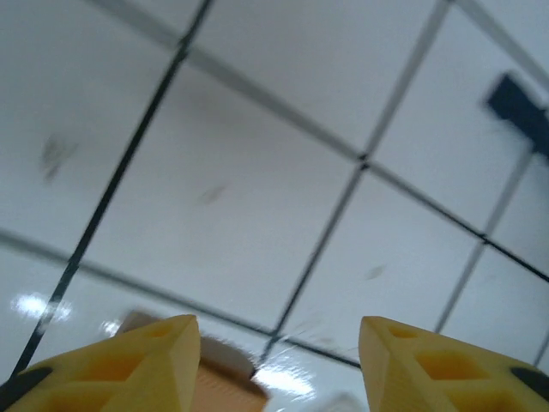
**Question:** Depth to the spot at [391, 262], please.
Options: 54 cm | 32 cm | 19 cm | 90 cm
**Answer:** 19 cm

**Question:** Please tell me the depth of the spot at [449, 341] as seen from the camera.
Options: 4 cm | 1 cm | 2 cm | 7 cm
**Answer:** 7 cm

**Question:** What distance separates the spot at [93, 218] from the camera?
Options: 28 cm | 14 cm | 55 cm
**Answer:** 14 cm

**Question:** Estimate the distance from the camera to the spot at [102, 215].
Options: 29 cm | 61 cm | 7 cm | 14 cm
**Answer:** 14 cm

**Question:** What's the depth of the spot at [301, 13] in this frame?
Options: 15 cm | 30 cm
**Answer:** 15 cm

